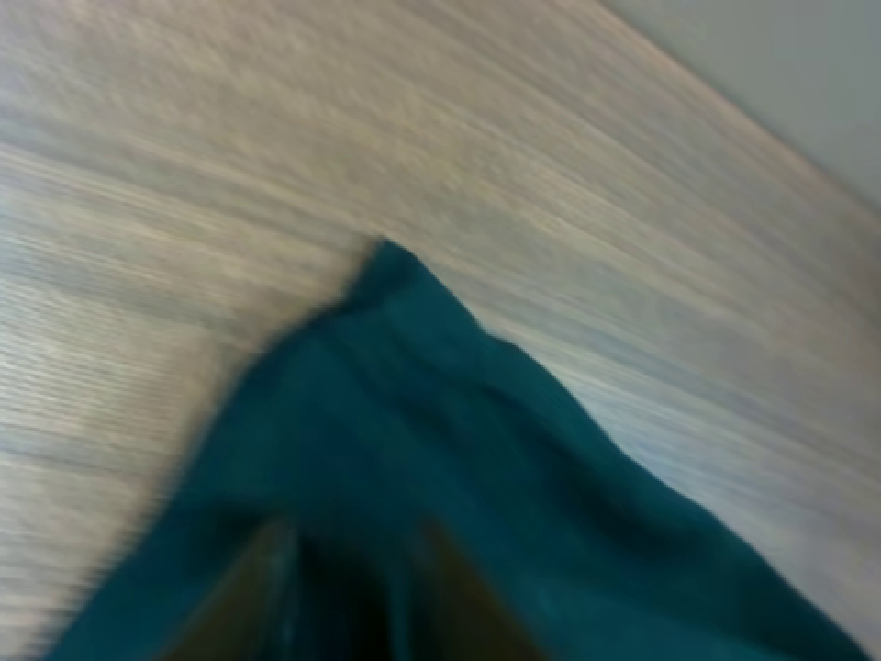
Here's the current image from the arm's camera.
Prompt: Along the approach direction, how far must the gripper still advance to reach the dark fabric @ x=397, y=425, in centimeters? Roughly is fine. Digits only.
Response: 12

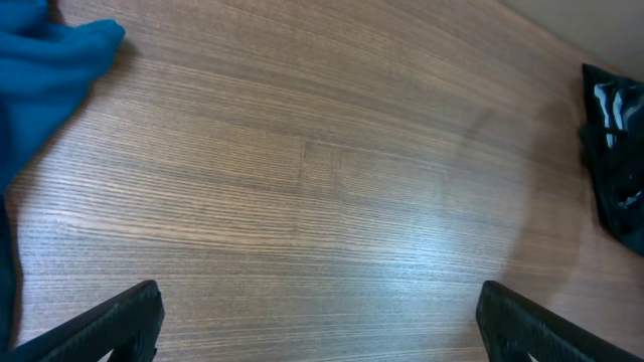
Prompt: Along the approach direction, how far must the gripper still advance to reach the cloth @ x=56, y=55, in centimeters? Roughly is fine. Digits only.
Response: 14

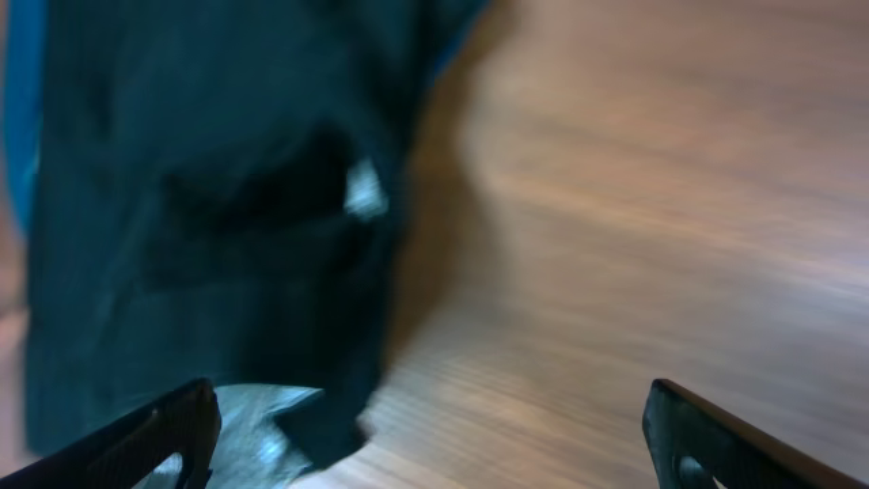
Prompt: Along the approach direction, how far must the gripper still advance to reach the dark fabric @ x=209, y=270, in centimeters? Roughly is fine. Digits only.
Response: 17

